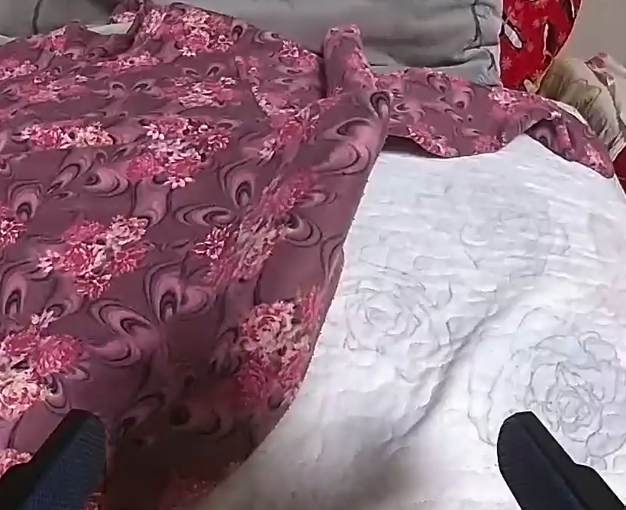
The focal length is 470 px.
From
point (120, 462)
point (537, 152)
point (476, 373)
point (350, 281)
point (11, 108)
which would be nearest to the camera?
point (120, 462)

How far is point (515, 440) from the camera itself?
0.318 ft

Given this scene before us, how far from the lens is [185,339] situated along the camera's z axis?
217 mm

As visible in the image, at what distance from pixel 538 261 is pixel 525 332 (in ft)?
0.216

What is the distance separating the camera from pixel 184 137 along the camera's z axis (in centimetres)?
31.5

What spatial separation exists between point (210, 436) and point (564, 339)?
209 mm

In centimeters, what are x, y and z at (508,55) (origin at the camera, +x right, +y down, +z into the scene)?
(25.6, -26.3, 53.9)

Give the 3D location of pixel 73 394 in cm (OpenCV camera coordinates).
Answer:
(-11.3, 6.5, 19.5)

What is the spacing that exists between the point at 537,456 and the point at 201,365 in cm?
15.3

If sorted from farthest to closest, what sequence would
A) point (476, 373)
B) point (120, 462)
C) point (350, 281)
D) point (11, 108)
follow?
point (11, 108) → point (350, 281) → point (476, 373) → point (120, 462)

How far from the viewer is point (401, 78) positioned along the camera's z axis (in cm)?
45.4

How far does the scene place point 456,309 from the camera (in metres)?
0.260

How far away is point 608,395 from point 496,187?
0.595ft

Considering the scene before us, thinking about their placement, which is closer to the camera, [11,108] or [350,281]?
[350,281]

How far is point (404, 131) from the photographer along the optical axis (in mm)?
338

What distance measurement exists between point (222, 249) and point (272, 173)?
51 millimetres

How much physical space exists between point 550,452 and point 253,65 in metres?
0.426

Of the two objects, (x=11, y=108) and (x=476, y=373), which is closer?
(x=476, y=373)

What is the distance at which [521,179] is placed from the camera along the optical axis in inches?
14.15

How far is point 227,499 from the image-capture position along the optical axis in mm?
183

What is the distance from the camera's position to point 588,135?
41.0 cm

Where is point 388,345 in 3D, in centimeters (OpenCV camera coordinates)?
(4.0, 4.7, 23.9)

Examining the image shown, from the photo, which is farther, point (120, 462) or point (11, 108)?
point (11, 108)
